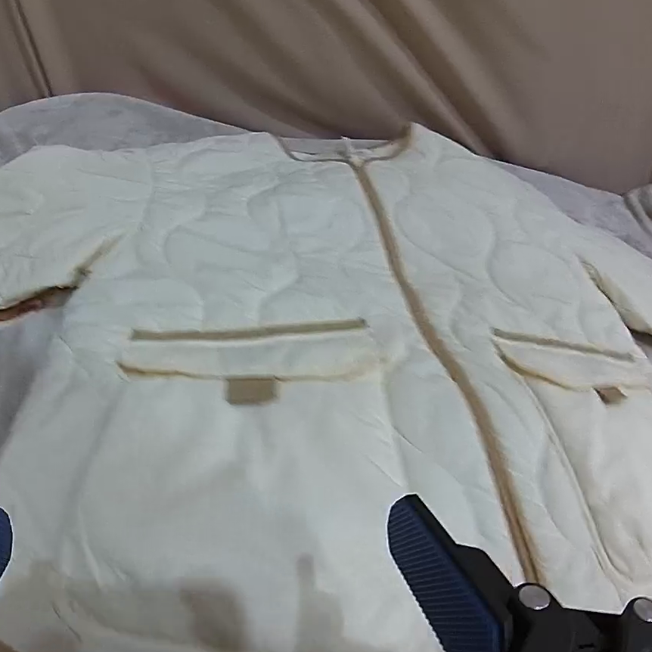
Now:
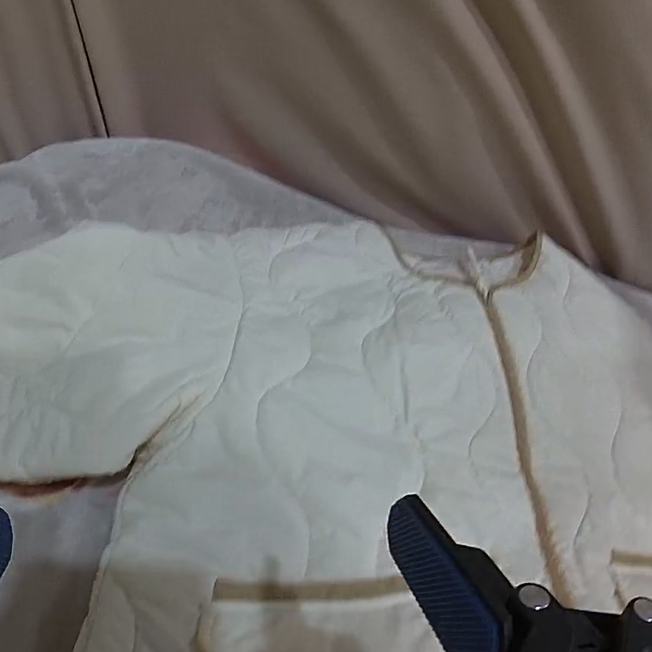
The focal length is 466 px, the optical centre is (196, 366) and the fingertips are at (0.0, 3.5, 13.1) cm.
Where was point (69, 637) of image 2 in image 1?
[27, 384]
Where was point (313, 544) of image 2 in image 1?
[206, 309]
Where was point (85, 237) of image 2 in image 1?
[36, 155]
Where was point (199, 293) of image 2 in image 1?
[120, 180]
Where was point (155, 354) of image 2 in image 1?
[88, 216]
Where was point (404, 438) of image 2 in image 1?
[280, 250]
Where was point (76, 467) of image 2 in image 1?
[35, 284]
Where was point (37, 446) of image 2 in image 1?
[7, 280]
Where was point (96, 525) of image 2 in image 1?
[50, 325]
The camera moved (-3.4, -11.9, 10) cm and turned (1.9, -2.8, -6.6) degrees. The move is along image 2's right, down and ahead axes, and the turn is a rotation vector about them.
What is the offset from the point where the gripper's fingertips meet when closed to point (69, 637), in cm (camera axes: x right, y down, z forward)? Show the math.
Same point in image 1: (27, 384)
Lens distortion: too large to triangulate
Estimated depth ≈ 18.7 cm
Right of the camera ≈ -6.0 cm
Down from the camera ≈ 12.8 cm
From the fingertips = (right, down, depth) − fingertips = (-6.0, 12.8, 18.7) − (0.0, 3.5, 13.1) = (-6.0, 9.3, 5.6) cm
Between the fingers? no
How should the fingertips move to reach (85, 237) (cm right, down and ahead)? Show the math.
Same point in image 1: (36, 155)
Lens distortion: too large to triangulate
Estimated depth ≈ 32.9 cm
Right of the camera ≈ -8.2 cm
Down from the camera ≈ -9.6 cm
From the fingertips = (right, down, depth) − fingertips = (-8.2, -9.6, 32.9) − (0.0, 3.5, 13.1) = (-8.2, -13.1, 19.8) cm
Between the fingers? no
